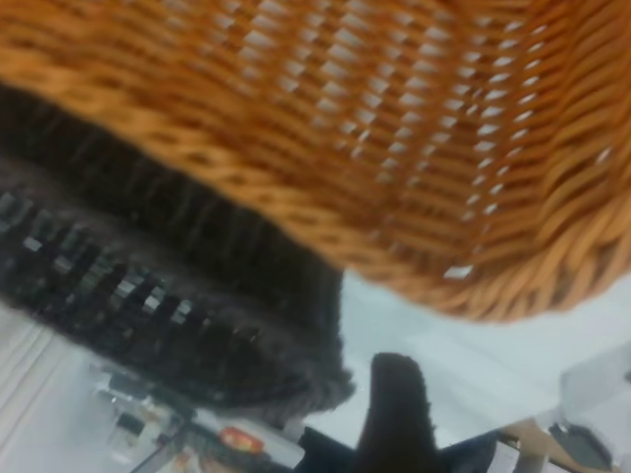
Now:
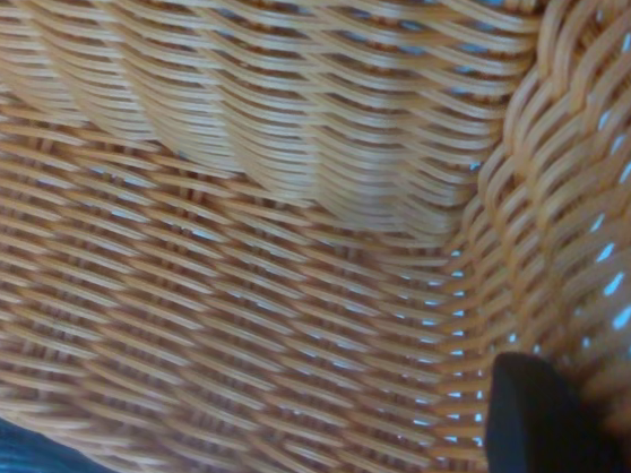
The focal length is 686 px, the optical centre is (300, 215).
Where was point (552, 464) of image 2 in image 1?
on the gripper
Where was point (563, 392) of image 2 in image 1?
on the gripper
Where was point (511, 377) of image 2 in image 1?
on the gripper
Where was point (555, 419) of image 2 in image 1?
on the gripper
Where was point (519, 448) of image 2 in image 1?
on the gripper
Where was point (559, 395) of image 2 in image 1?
on the gripper
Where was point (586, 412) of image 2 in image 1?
on the gripper
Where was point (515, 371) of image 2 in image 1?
on the gripper
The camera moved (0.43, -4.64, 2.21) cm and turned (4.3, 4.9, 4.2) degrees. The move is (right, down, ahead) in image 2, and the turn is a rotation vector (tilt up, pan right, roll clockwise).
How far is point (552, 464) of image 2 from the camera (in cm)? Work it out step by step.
In image 1: it moves with the camera, so can't triangulate
Depth ≈ 8.7 cm
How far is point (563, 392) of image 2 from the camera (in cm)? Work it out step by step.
In image 1: it moves with the camera, so can't triangulate
Depth ≈ 10.5 cm
